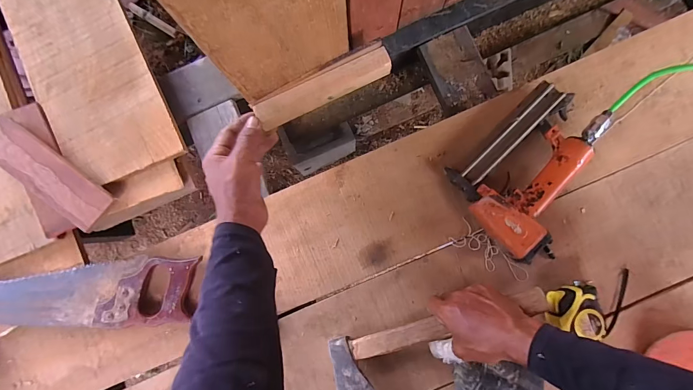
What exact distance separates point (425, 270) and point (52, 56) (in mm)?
716

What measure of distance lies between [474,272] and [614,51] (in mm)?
434

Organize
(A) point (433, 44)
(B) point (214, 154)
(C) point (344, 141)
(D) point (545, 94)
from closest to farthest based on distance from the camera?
(B) point (214, 154) → (D) point (545, 94) → (A) point (433, 44) → (C) point (344, 141)

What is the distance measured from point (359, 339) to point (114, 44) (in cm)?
62.4

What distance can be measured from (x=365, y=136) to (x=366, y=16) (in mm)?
946

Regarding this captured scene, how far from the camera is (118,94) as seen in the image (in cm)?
54.8

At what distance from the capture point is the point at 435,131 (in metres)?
0.544

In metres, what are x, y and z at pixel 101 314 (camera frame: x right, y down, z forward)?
(-0.385, 0.187, 0.523)

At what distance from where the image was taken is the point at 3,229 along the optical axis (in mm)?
545

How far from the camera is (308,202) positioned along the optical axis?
54.7cm

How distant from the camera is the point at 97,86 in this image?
0.552 meters

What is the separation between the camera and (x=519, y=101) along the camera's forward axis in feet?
1.701

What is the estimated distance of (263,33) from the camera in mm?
300

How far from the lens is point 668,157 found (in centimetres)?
52.8

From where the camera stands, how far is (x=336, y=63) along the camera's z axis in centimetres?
39.9

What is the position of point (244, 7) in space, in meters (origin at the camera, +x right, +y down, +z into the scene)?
(-0.080, -0.148, 0.263)

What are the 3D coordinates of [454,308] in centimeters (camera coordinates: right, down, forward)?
(14.2, 14.8, 43.5)

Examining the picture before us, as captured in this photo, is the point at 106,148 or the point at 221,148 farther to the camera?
the point at 106,148

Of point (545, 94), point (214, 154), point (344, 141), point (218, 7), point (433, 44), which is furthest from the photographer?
point (344, 141)

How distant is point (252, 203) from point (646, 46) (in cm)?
67.9

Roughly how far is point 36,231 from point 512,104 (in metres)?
0.778

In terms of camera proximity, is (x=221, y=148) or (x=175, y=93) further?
(x=175, y=93)

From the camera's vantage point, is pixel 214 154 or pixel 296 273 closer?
pixel 214 154
